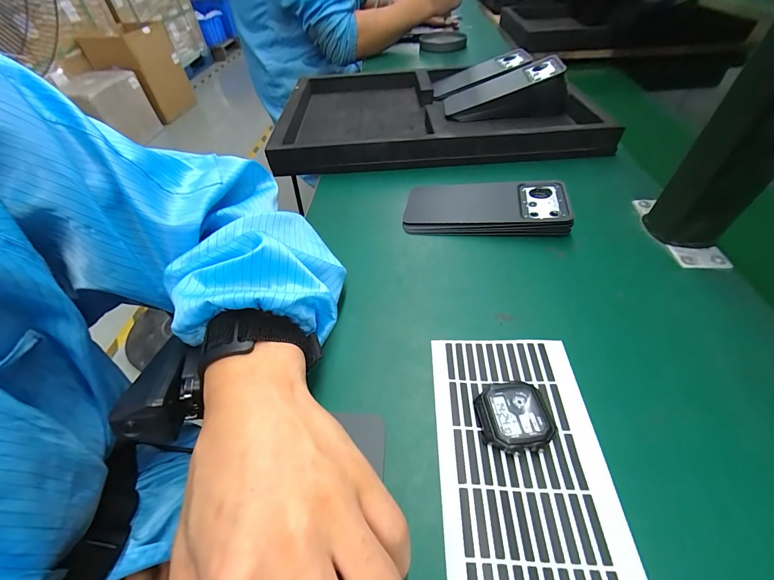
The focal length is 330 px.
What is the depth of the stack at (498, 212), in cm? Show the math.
Opposite edges: (404, 211), (571, 210)
Real size ~ 17.3 cm
Size in pixels = sqrt((571 - 404)**2 + (211 - 210)**2) = 167 px
Depth = focal length * real size / size in pixels = 330 * 17.3 / 167 = 34.2 cm
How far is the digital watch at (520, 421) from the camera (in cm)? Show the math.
Opposite edges: (476, 417), (552, 417)
Real size ~ 4.7 cm
Size in pixels = 552 - 476 = 76 px
Depth = focal length * real size / size in pixels = 330 * 4.7 / 76 = 20.4 cm
